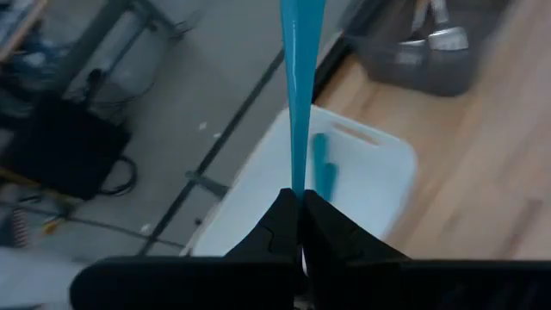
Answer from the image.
Q1. Please identify which of point (448, 69) and the blue-handled utensil at (299, 82) is nearest the camera.
A) the blue-handled utensil at (299, 82) B) point (448, 69)
A1. A)

Q2. Need depth of point (238, 201) from the camera.
A) 60 centimeters B) 28 centimeters C) 13 centimeters D) 130 centimeters
A2. B)

Q3. Is it point (69, 83) or point (133, 115) that's closer to the camera?
A) point (133, 115) B) point (69, 83)
A3. B)

Q4. What is the depth value of point (419, 182)?
A) 27 centimeters B) 16 centimeters
A4. A)

Q5. What's the depth of point (172, 76) in this frame?
A) 105 centimeters B) 222 centimeters
A5. B)

Q6. What's the camera depth reading for point (236, 18)?
A) 212 centimeters B) 140 centimeters
A6. A)

